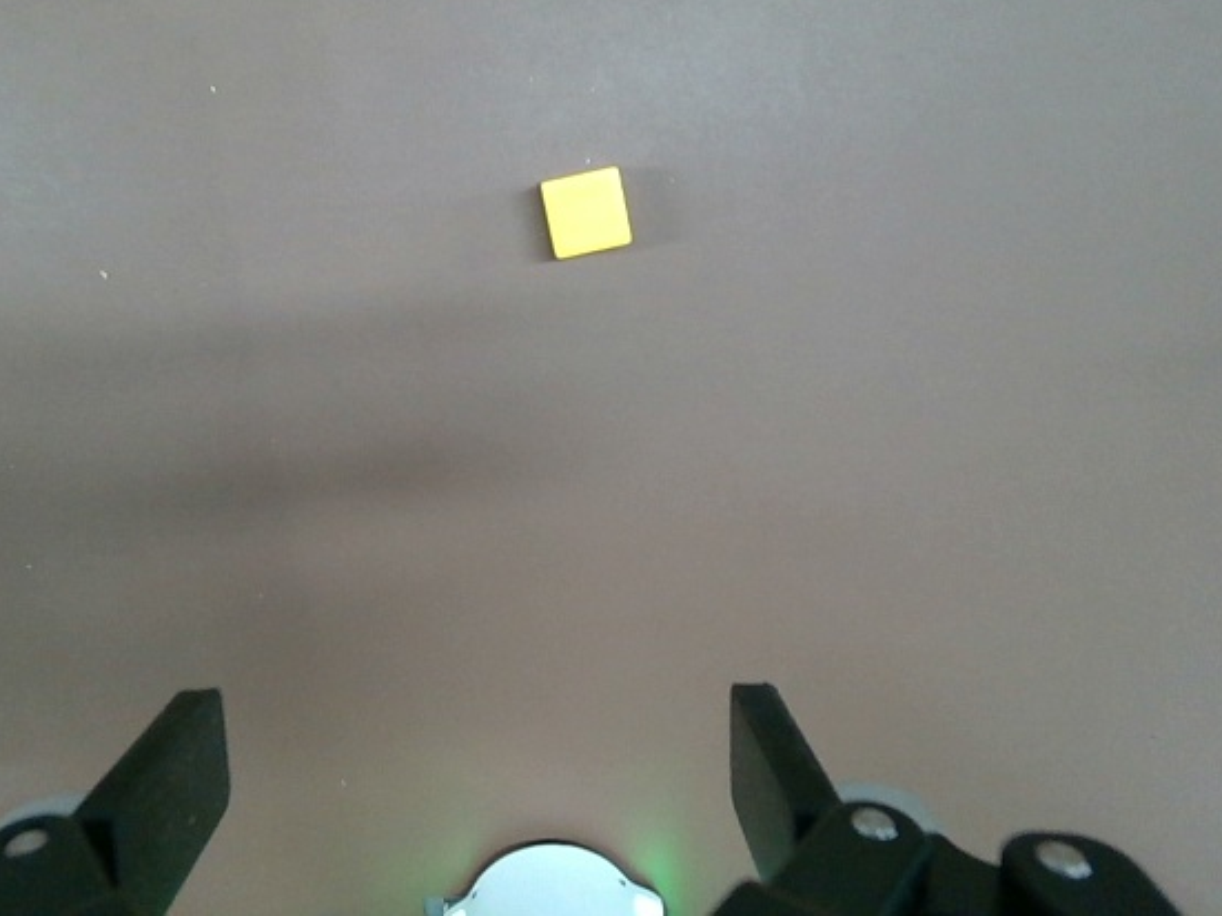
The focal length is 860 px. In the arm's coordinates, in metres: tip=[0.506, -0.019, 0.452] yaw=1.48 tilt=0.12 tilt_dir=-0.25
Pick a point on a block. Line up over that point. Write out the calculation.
Block: at (586, 211)
Where the gripper would land: (526, 321)
Error right in the picture ≈ 0.041 m
Error up in the picture ≈ 0.077 m
Picture right, in the arm's axes = (cos(yaw), sin(yaw)) = (cos(1.48), sin(1.48)) = (0.091, 0.996)
Picture up, in the arm's axes = (-sin(yaw), cos(yaw)) = (-0.996, 0.091)
Move = error right * picture right + error up * picture up = 0.041 * (0.091, 0.996) + 0.077 * (-0.996, 0.091) = (-0.073, 0.048) m
New position = tip + move = (0.506, -0.019) + (-0.073, 0.048) = (0.433, 0.029) m
Length of the move = sqrt((-0.073)^2 + 0.048^2) = 0.087 m
Lined up before moving (within 0.02 m)? 0.087 >= 0.02, so no
